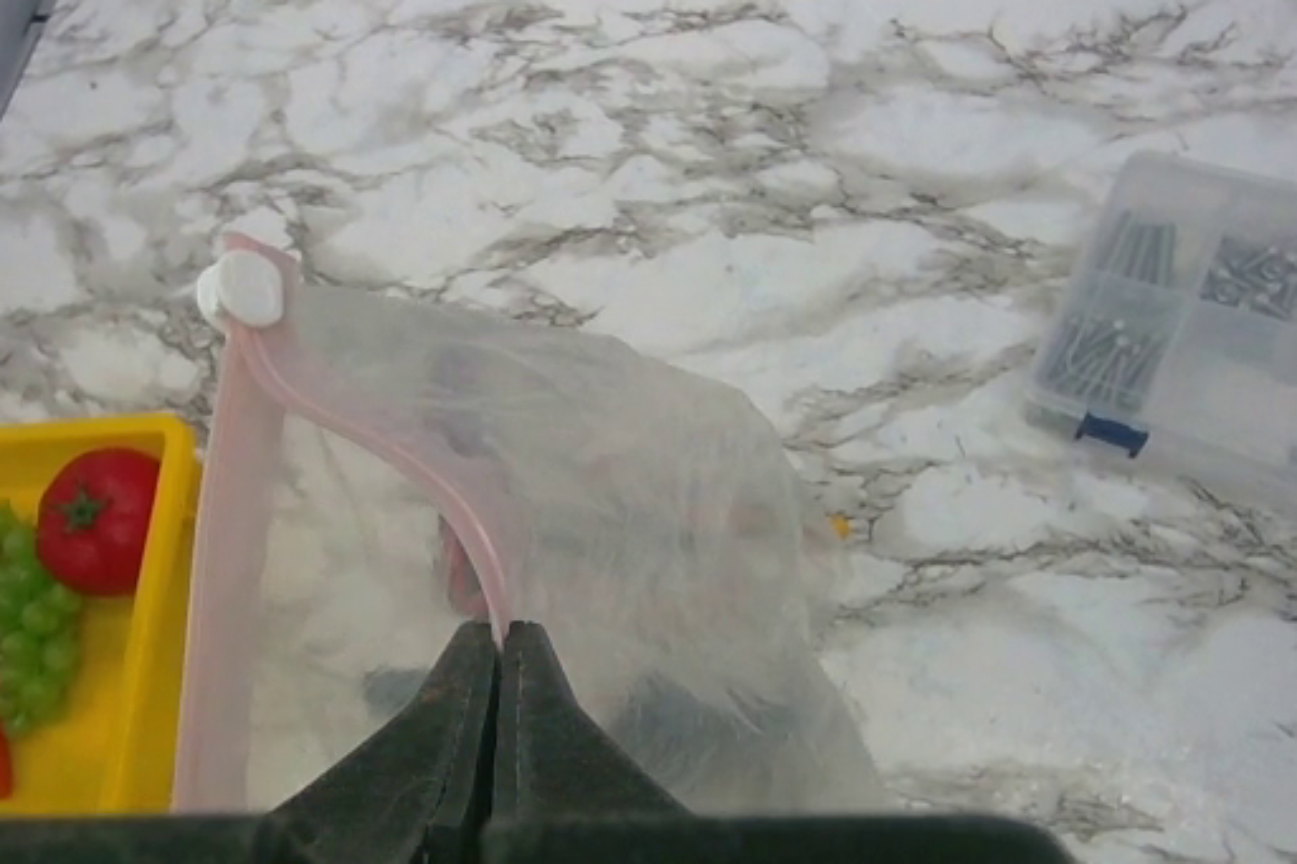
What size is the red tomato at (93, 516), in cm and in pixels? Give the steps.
Actual size ~ 7.7 cm
Opposite edges: (79, 590), (107, 448)
Size in pixels = sqrt((107 - 79)**2 + (590 - 448)**2) = 145 px
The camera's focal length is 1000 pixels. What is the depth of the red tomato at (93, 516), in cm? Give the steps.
Depth = focal length * actual size / size in pixels = 1000 * 7.7 / 145 = 53.1 cm
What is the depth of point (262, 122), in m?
0.677
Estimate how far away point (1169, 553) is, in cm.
43.9
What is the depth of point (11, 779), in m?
0.554
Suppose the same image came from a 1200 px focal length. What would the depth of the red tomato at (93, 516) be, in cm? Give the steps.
Depth = focal length * actual size / size in pixels = 1200 * 7.7 / 145 = 63.7 cm
